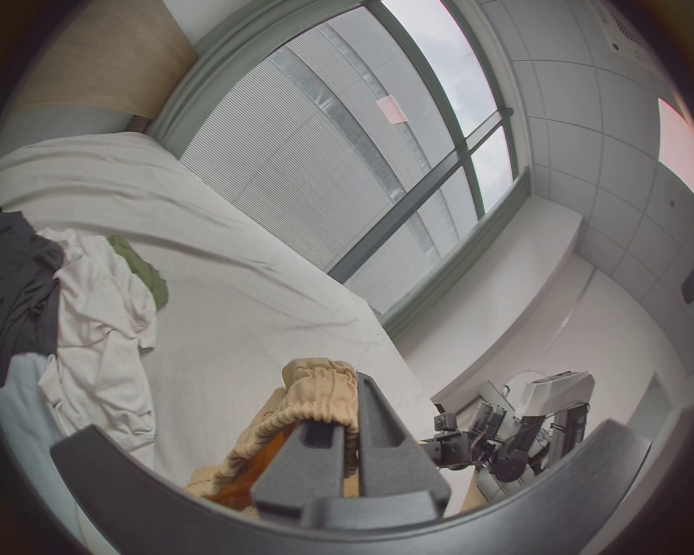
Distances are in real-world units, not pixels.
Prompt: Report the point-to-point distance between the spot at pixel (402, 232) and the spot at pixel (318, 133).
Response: The distance is about 97.2 cm.

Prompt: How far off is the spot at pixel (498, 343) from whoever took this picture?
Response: The depth is 152.9 cm.

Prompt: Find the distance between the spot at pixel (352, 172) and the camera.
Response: The depth is 118.9 cm.

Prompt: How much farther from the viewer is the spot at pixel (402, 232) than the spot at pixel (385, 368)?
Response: Close to 67.6 cm.

